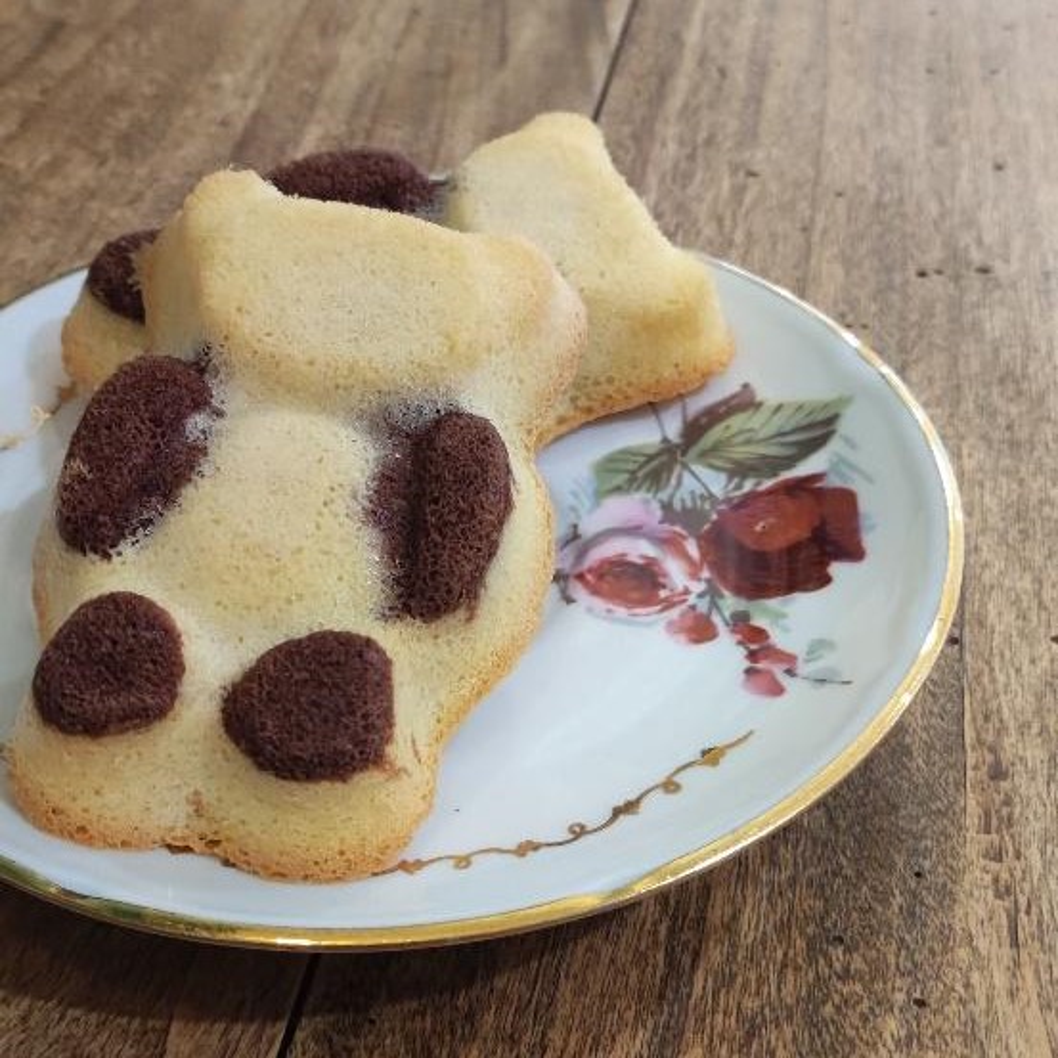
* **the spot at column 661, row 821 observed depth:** 0.334 m
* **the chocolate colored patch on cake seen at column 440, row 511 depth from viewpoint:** 0.343 m
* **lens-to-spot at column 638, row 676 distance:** 0.364 m
